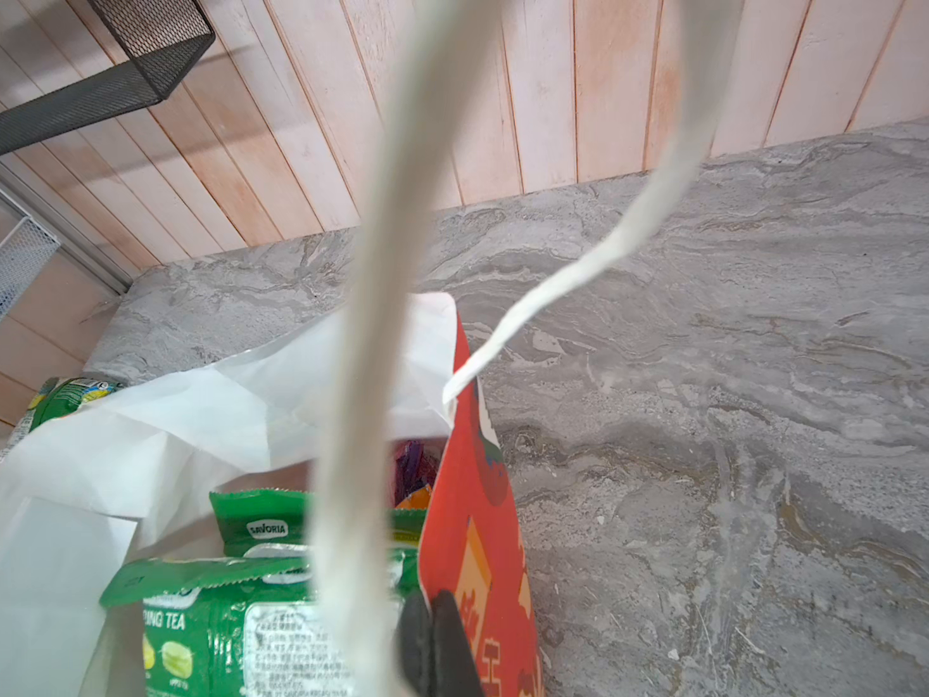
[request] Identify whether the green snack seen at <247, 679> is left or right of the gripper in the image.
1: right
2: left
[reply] 2
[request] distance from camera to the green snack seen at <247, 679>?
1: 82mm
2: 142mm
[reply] 2
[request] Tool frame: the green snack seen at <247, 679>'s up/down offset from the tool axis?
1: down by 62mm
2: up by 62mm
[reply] 1
